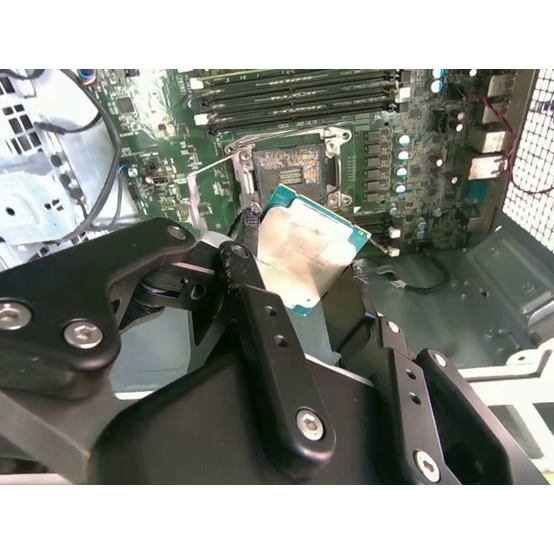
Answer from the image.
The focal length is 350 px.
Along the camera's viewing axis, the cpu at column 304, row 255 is 6 inches out.
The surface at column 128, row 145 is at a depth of 11 inches.
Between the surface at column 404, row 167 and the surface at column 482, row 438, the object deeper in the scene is the surface at column 404, row 167.
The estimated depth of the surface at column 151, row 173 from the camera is 11 inches.
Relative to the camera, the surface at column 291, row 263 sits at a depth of 6 inches.
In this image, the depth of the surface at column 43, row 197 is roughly 9 inches.
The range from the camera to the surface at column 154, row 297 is 4 inches.
